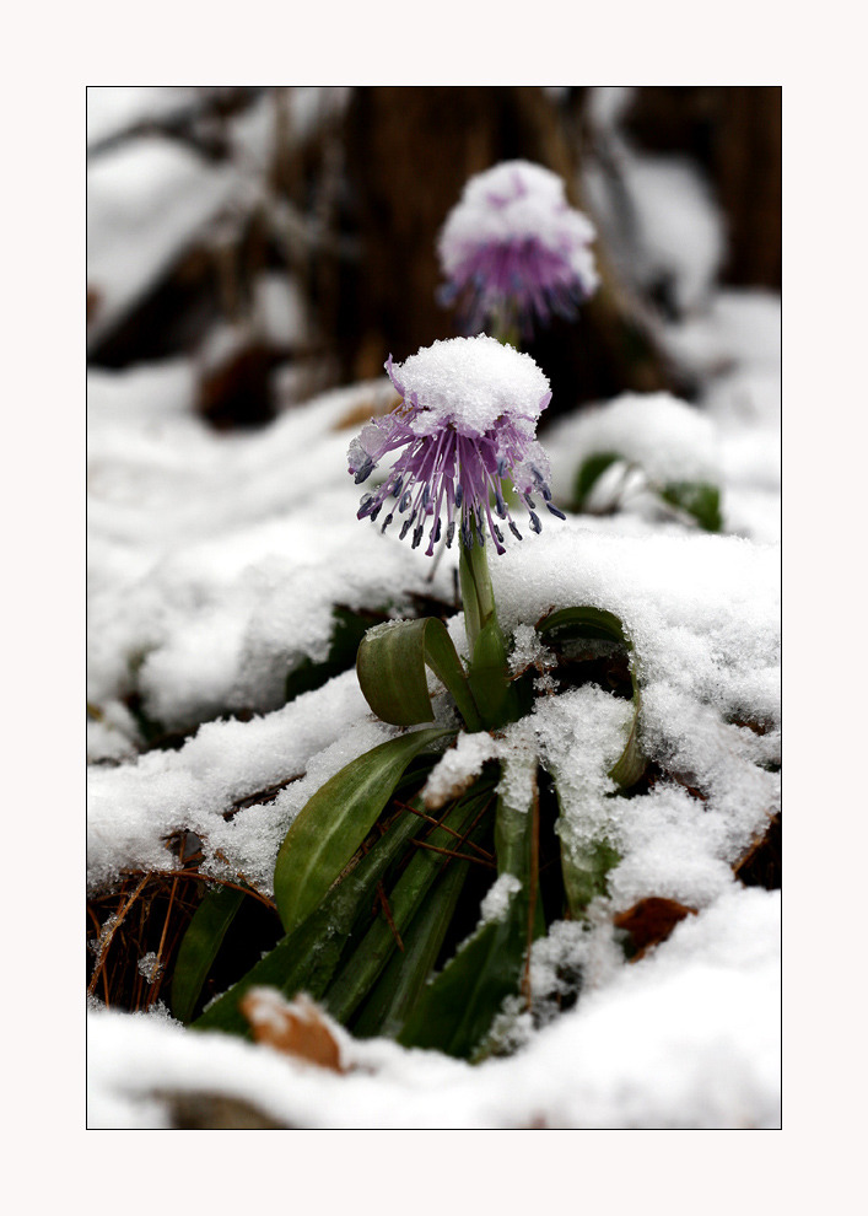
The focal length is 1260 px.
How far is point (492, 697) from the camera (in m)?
0.292
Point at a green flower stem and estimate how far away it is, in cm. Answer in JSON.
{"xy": [485, 643], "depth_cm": 28.7}
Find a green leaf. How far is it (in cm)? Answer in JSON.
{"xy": [484, 953], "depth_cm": 25.7}
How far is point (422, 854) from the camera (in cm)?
28.7
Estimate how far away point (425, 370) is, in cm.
26.7
